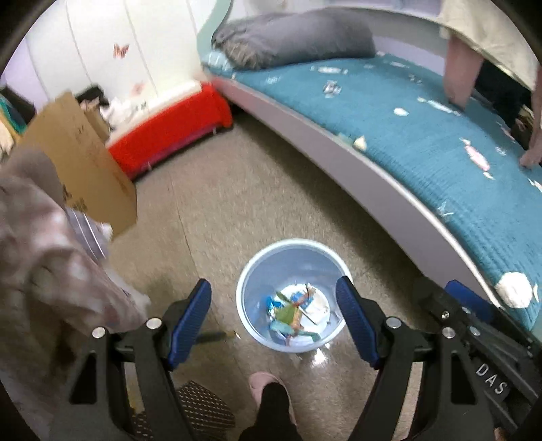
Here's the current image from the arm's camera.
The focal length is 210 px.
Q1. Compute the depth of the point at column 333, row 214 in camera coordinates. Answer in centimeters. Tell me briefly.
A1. It's about 80.7 cm away.

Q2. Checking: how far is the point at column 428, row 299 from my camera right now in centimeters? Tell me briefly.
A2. 9.7 cm or so.

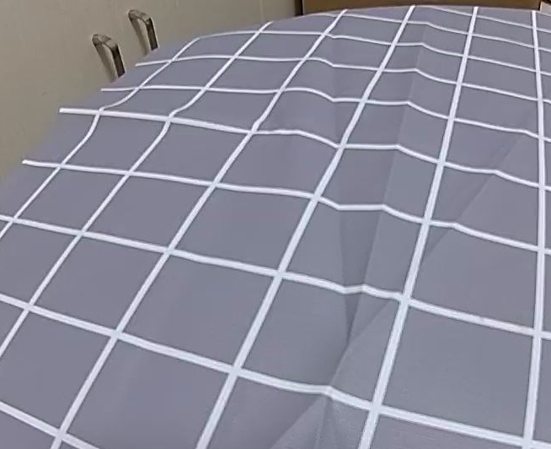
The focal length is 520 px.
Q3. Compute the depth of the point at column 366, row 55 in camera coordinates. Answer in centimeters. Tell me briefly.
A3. It's about 25.7 cm away.

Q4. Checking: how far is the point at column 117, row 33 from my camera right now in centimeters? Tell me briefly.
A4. 56.4 cm or so.

